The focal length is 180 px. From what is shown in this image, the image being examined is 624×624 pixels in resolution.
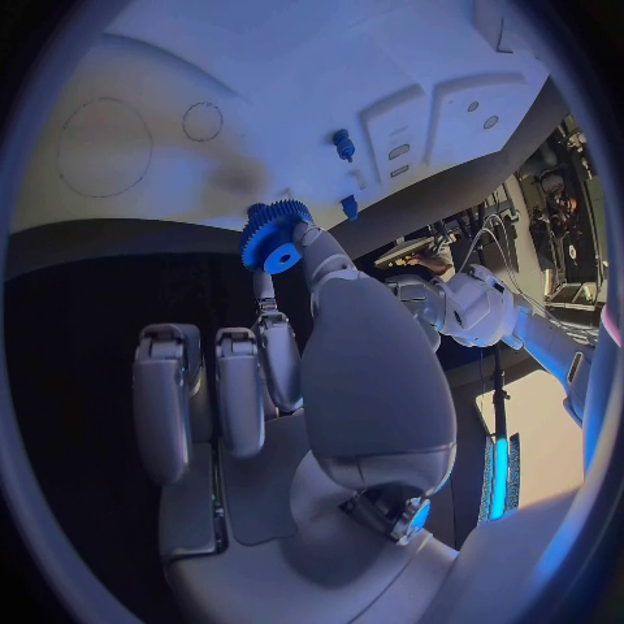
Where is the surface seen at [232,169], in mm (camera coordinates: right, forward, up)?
(-58, 111, 88)

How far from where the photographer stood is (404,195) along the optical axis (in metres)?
0.258

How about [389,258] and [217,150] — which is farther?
[389,258]

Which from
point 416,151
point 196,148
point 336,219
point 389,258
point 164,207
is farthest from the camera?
point 389,258

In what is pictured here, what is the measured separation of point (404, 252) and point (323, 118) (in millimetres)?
1724

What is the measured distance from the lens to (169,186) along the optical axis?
0.092m

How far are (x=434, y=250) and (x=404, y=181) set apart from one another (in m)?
1.514

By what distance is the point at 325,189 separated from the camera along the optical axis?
18.5cm

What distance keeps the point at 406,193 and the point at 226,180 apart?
0.284m

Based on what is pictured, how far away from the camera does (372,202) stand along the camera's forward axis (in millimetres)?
250

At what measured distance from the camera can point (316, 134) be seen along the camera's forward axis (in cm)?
10.8

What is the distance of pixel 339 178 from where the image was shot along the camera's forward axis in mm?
172

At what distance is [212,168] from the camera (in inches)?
3.96

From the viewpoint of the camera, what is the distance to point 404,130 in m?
0.106

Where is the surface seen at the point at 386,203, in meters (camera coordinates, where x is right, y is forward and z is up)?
(0.143, 0.274, 0.157)

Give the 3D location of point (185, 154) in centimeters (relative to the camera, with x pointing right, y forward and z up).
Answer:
(-7.8, 7.8, 8.1)

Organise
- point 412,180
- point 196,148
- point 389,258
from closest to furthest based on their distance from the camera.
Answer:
1. point 196,148
2. point 412,180
3. point 389,258

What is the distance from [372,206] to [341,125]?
0.194m

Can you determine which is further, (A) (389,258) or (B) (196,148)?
(A) (389,258)

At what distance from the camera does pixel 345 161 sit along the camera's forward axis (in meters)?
0.147

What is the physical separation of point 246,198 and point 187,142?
0.259ft

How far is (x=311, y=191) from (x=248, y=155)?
0.297 ft
